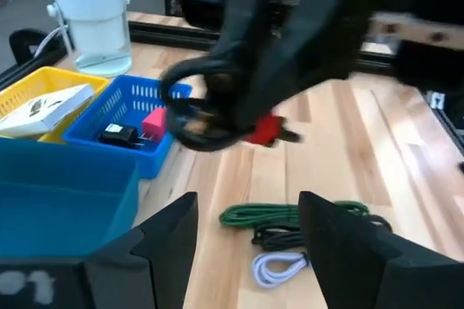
Which border of the frame, left or right, lies furthest from the small black plug-in charger block @ (118, 135)?
Answer:
right
Would pulling the blue tray @ (42, 196) to the right bring it closer to the centre of the photo?
Answer:
yes
